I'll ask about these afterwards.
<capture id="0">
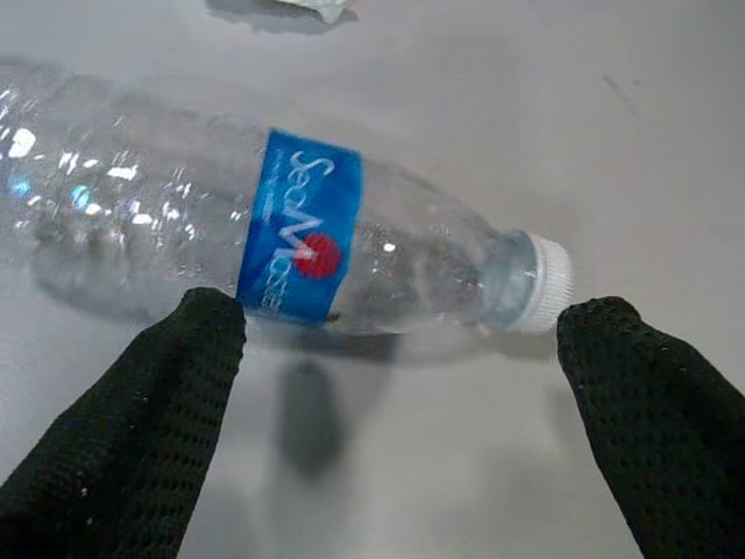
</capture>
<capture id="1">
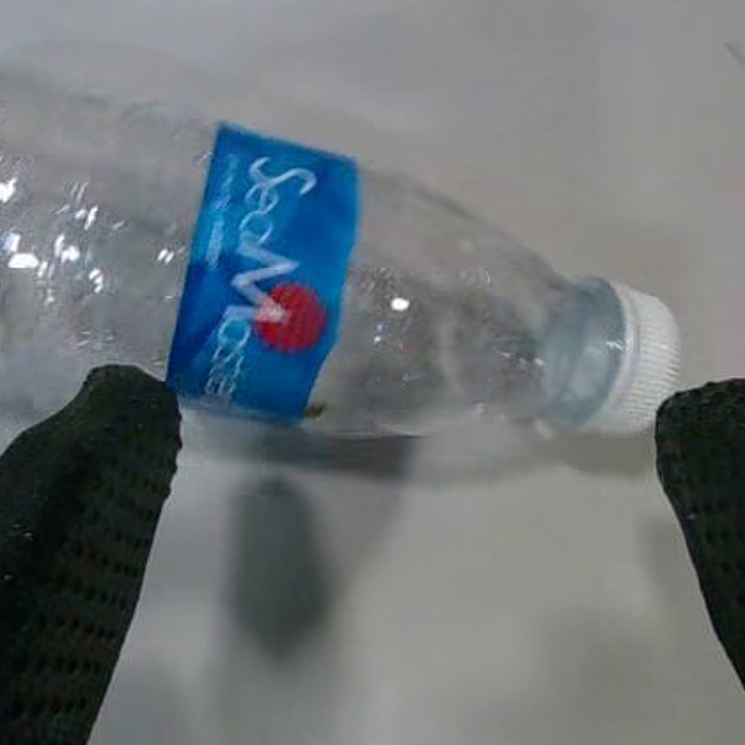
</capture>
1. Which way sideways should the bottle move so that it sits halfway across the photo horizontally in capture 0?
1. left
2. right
2
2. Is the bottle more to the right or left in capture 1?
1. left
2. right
1
